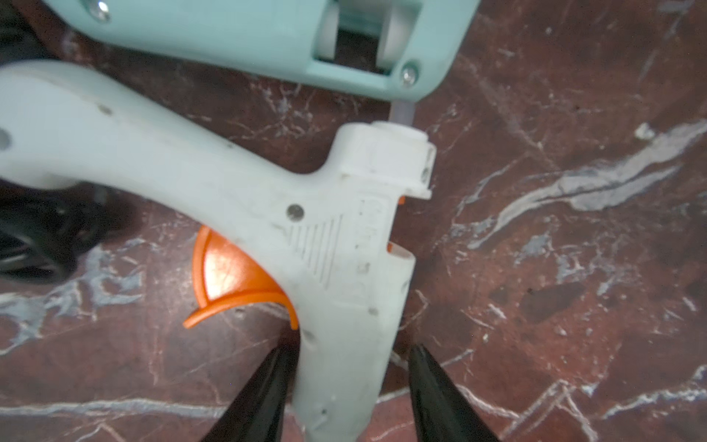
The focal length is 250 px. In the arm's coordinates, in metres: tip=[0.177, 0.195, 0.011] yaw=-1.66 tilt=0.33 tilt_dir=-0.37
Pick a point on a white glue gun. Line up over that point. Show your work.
White glue gun: pixel (79, 129)
Going straight down, the gripper lands at: (349, 359)
Error right in the image ~ -0.066 m
Error up in the image ~ 0.074 m
Image right, in the arm's axes = (cos(yaw), sin(yaw)) = (cos(-1.66), sin(-1.66)) = (-0.089, -0.996)
Image up, in the arm's axes = (-sin(yaw), cos(yaw)) = (0.996, -0.089)
Move = error right * image right + error up * image up = -0.066 * (-0.089, -0.996) + 0.074 * (0.996, -0.089) = (0.080, 0.059) m
New position = tip + move = (0.177, 0.195) + (0.080, 0.059) = (0.257, 0.254) m
Length of the move = sqrt(0.080**2 + 0.059**2) = 0.099 m
Lined up already (within 0.02 m)? 0.099 >= 0.02, so no
